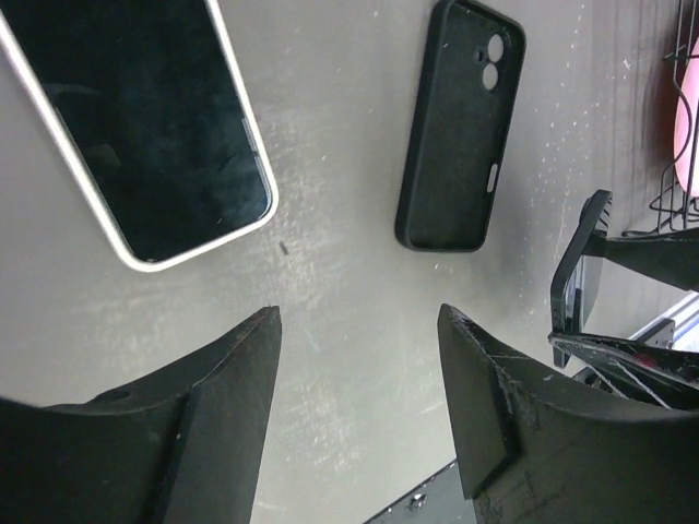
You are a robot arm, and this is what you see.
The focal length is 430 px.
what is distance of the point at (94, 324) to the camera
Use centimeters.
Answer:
18.9
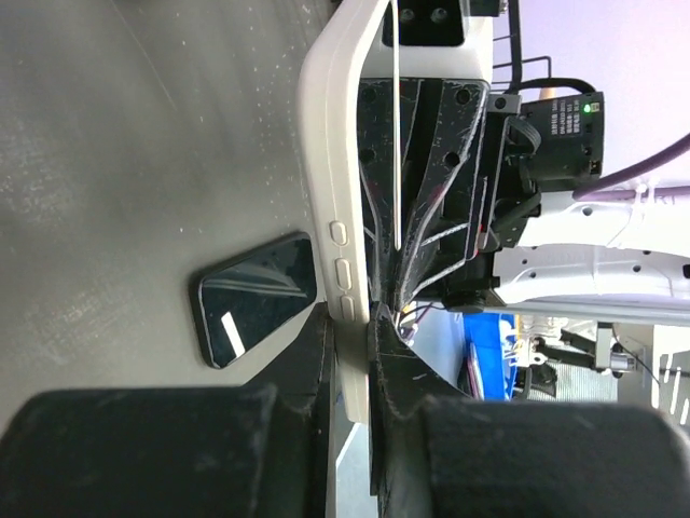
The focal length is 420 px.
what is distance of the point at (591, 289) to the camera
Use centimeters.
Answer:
45.9
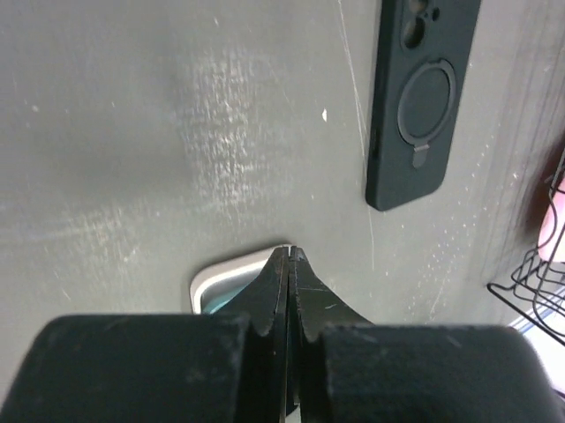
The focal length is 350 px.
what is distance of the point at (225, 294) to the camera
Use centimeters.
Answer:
20.8
